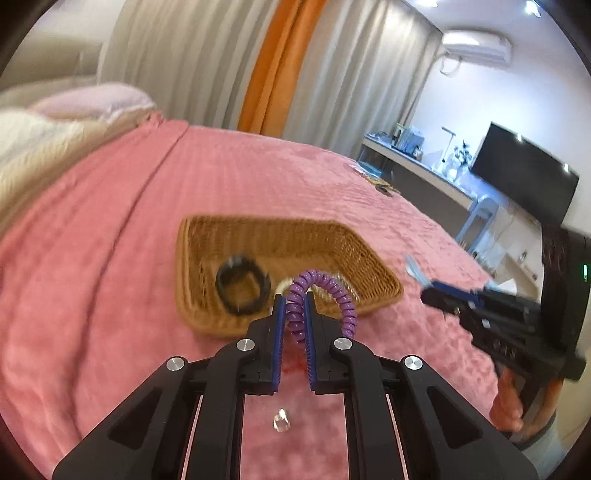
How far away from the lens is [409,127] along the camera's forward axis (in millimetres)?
1960

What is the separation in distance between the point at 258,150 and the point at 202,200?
23.01 inches

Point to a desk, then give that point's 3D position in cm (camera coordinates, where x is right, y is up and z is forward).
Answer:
(417, 163), at (95.4, 64.0, 150.7)

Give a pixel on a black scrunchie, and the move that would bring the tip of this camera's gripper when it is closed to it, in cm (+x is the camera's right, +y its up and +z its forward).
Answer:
[242, 288], offset (-6.6, -2.0, 14.8)

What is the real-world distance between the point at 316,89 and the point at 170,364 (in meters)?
2.18

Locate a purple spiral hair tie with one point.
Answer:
[325,292]

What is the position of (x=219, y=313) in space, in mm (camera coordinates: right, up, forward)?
(-87, -78, 243)

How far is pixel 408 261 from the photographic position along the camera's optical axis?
49.4cm

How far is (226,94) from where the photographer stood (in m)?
1.49

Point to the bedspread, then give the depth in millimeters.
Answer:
(111, 259), 246 millimeters

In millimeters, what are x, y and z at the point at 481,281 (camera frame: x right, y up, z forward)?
(625, -122, 566)

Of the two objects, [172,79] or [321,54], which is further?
[321,54]

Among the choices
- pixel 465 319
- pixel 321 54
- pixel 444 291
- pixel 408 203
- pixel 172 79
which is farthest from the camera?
pixel 321 54

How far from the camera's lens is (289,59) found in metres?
1.46

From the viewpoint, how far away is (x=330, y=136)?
6.618 ft

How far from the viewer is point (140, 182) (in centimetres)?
41.3

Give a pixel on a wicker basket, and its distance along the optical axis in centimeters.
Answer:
(369,273), 34.4 centimeters

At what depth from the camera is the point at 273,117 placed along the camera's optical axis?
5.785 feet

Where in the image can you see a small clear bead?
(281, 421)

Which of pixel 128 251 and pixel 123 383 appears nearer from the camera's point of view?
pixel 123 383

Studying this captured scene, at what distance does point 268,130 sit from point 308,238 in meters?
1.77

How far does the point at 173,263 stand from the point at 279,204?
0.30 meters

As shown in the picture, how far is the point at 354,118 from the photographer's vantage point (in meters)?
1.96
